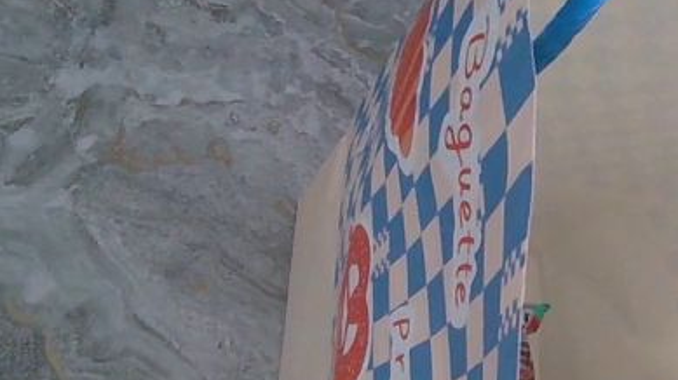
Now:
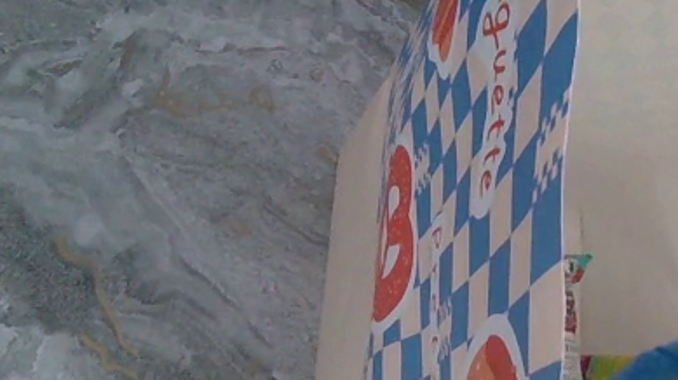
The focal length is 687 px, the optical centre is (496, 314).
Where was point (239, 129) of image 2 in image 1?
[195, 183]
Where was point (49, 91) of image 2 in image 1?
[0, 148]
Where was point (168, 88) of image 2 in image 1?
[123, 142]
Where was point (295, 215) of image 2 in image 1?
[252, 268]
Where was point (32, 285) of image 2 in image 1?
out of view
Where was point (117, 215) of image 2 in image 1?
[69, 272]
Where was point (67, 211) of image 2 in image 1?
[16, 270]
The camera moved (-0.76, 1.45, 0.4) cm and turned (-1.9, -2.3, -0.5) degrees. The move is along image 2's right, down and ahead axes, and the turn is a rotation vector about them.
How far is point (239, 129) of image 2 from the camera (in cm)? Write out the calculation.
Match in image 1: (195, 183)
Lens distortion: small
With the camera's turn undone = (195, 183) rotated by (1.9, 2.3, 0.5) degrees = (227, 159)
Parallax in y = 159 − 129 = 30 px
Pixels from centre = 159 − 314 = -155 px
Depth = (focal length × move down − pixels from centre × move ahead) ÷ parallax = (687 × 1.45 − (-155) × 0.4) ÷ 30 = (996.15 − (-62)) ÷ 30 = 1058.15 ÷ 30 = 35.3 cm
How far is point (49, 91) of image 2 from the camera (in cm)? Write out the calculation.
Match in image 1: (0, 148)
Lens distortion: too large to triangulate
Depth by eye ≈ 31.2 cm
